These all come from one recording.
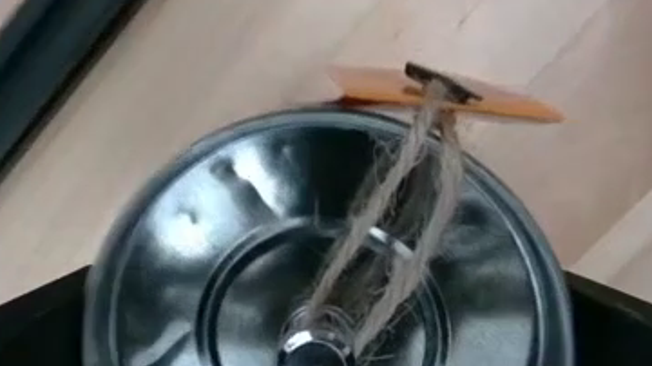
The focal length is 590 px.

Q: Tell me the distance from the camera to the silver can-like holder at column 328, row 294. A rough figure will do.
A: 9 centimetres
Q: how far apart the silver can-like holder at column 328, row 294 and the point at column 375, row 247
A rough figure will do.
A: 1 centimetre
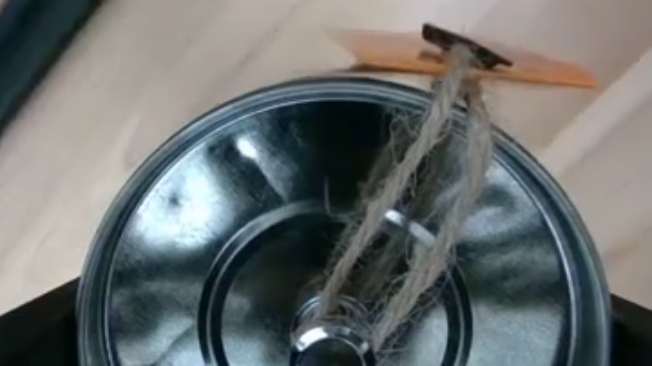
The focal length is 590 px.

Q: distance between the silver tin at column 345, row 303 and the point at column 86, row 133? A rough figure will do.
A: 15 centimetres
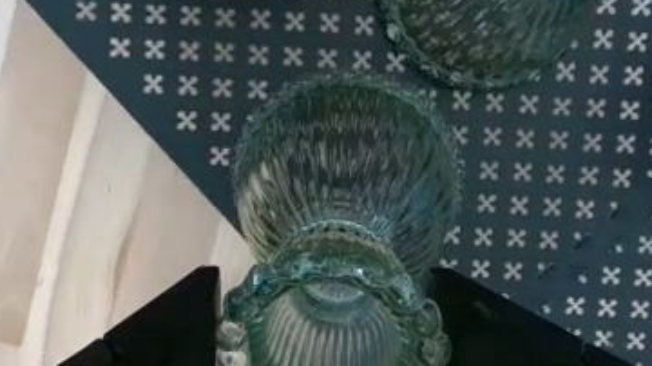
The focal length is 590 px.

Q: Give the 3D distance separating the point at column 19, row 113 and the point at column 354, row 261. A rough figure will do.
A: 28 centimetres
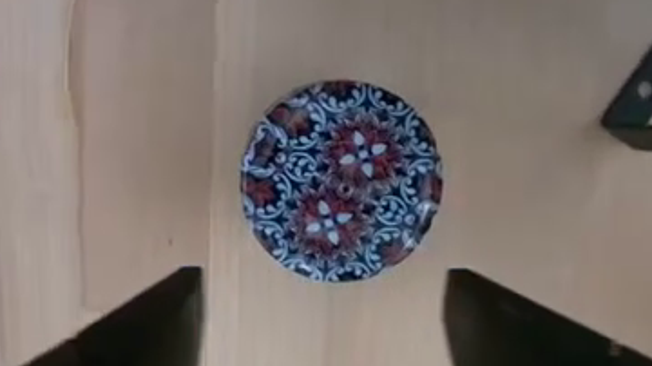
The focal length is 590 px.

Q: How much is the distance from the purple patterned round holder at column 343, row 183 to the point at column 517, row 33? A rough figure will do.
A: 9 centimetres
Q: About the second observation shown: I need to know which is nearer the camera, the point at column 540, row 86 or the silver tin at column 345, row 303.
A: the silver tin at column 345, row 303
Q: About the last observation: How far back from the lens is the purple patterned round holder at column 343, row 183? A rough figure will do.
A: 18 centimetres
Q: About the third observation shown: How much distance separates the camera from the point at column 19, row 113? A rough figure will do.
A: 31 centimetres
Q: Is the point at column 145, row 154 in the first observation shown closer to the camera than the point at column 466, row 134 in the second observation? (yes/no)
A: no
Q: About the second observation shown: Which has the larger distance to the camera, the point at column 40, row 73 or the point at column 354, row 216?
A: the point at column 40, row 73
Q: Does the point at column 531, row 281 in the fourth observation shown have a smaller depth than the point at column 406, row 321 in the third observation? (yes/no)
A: no
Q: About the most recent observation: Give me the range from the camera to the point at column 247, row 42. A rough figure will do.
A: 21 centimetres
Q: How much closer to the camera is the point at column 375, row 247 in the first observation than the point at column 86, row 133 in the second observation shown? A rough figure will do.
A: 12 centimetres
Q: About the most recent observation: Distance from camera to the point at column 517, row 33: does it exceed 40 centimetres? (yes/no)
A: no
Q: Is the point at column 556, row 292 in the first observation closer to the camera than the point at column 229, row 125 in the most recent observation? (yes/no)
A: yes
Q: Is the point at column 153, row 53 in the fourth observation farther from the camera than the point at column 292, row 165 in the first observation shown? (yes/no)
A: yes
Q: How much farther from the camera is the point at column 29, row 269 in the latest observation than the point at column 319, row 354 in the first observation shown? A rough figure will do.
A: 13 centimetres
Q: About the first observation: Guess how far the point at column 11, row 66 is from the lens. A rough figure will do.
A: 16 centimetres
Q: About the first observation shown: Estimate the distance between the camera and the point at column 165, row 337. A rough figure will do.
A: 9 centimetres
